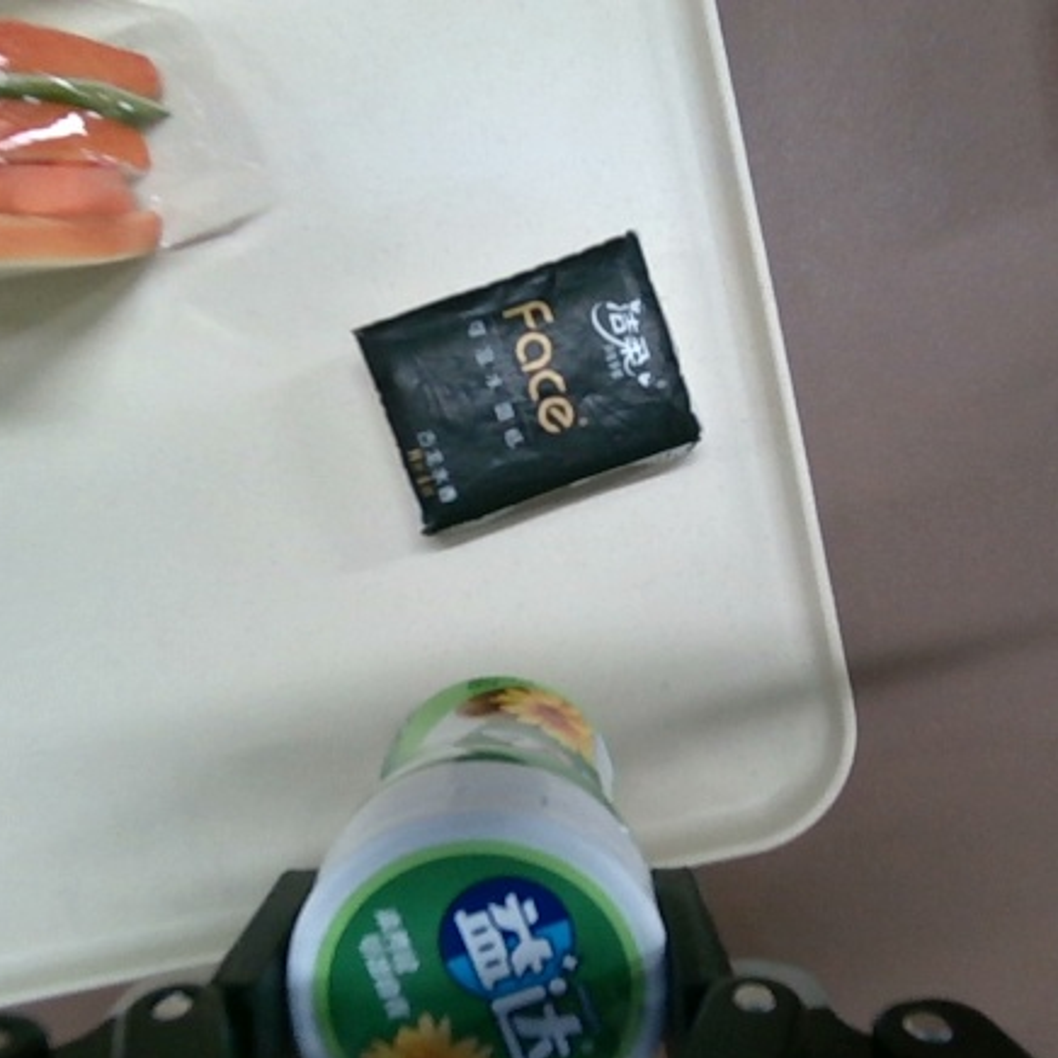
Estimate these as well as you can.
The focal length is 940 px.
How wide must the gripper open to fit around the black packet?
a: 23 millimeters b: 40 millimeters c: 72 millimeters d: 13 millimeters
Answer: c: 72 millimeters
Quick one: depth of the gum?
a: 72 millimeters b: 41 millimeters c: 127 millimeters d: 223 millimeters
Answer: c: 127 millimeters
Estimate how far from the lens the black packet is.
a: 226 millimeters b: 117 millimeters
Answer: a: 226 millimeters
